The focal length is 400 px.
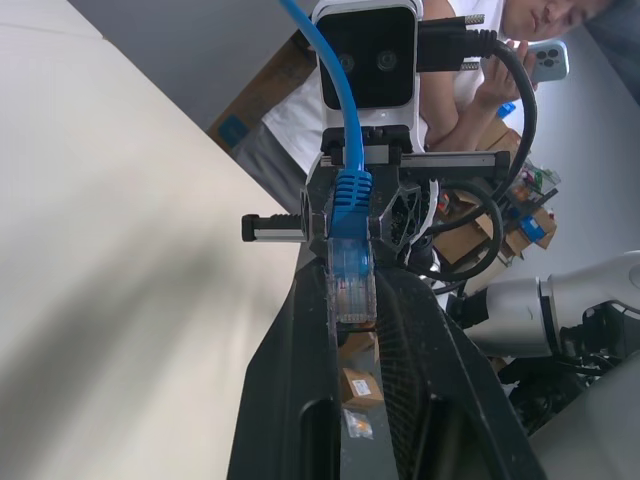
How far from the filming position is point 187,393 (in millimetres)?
276

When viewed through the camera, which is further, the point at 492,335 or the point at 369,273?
the point at 492,335

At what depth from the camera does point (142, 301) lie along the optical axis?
29.8 cm

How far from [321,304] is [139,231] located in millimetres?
317

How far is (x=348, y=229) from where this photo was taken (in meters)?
0.103

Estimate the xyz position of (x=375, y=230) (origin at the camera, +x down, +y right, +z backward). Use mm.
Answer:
(-3, 16, -112)

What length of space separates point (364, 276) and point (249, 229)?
116mm

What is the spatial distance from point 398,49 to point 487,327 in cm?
25.2

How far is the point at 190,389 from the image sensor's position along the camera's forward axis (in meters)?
0.281

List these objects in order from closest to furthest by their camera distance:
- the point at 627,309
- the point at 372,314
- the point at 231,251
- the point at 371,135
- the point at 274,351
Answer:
the point at 274,351 → the point at 372,314 → the point at 371,135 → the point at 627,309 → the point at 231,251

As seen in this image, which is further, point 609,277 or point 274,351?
point 609,277

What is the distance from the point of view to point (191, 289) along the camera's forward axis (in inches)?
13.91

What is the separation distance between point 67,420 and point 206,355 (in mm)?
119

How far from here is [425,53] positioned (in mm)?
172

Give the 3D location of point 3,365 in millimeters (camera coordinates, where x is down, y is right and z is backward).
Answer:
(63, -161, -198)

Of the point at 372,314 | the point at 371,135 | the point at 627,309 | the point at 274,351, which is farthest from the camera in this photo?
the point at 627,309

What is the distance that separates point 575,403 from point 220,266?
32.6 centimetres

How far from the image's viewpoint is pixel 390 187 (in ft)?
0.466

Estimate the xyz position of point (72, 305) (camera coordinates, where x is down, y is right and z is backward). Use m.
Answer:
(0.041, -0.158, -0.249)

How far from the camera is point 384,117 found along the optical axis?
18.3 centimetres

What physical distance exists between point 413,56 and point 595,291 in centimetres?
24.7

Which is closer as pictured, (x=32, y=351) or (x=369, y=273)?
(x=369, y=273)

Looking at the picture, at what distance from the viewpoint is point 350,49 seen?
167 millimetres
